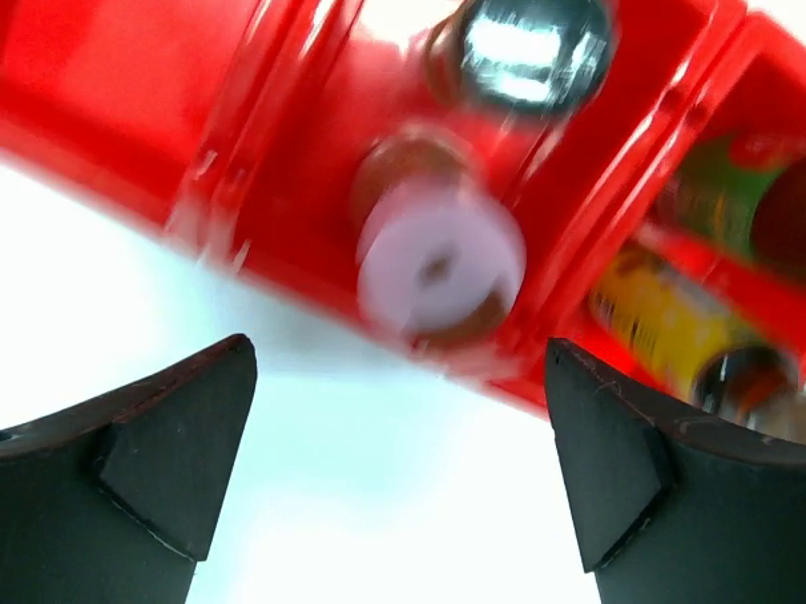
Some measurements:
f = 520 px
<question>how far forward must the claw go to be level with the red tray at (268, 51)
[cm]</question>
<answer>7cm ahead.</answer>
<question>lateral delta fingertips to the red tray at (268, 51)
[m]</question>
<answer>It's 0.04m to the left.</answer>
